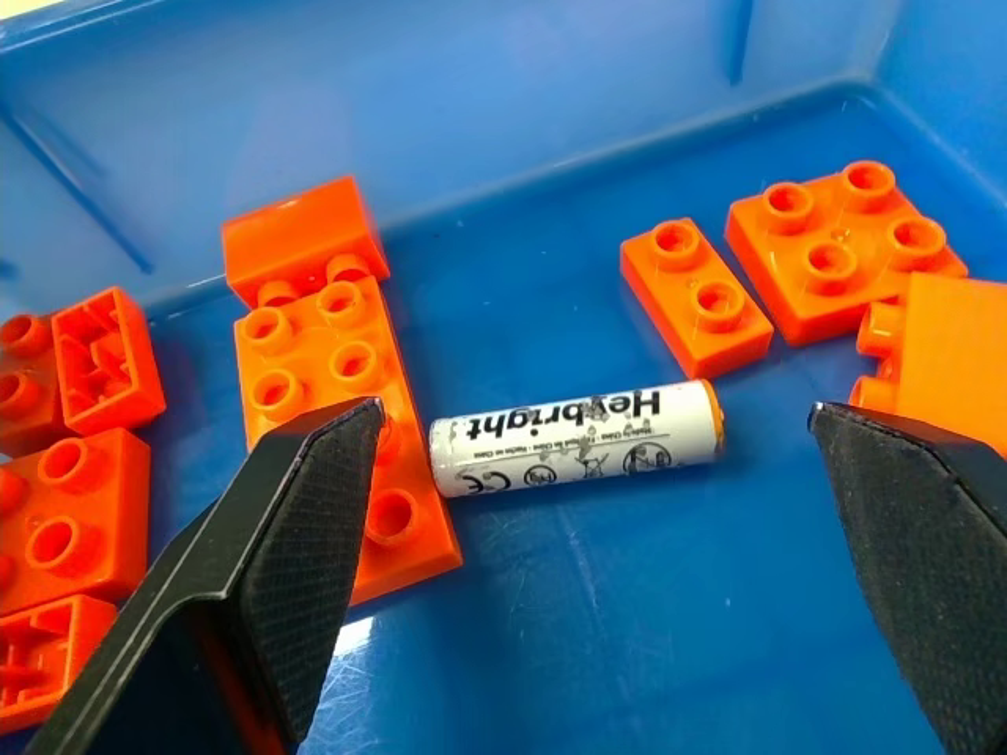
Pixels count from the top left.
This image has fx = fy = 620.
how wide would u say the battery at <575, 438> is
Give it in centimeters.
about 1.5 cm
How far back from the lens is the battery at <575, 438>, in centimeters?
about 11.4 cm
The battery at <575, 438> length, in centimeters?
about 5.3 cm
